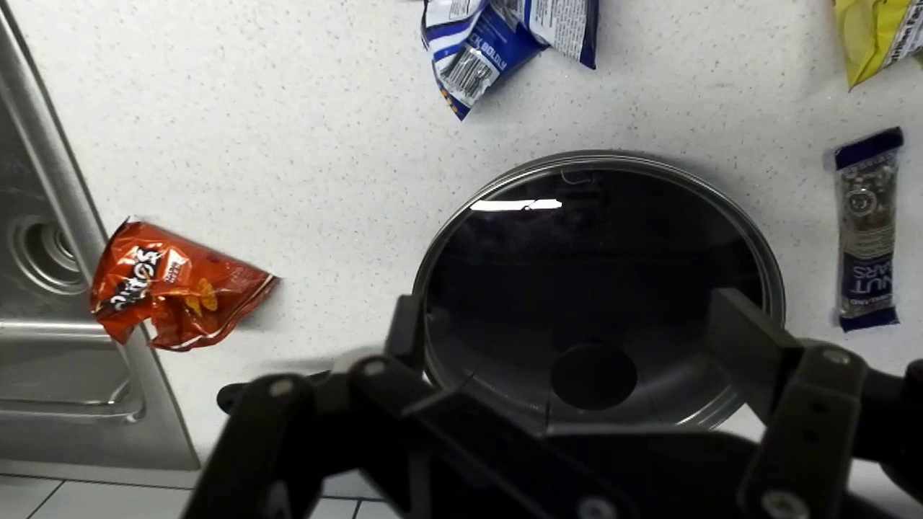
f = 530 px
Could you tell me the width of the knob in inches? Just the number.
2.3
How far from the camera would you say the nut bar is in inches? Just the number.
15.3
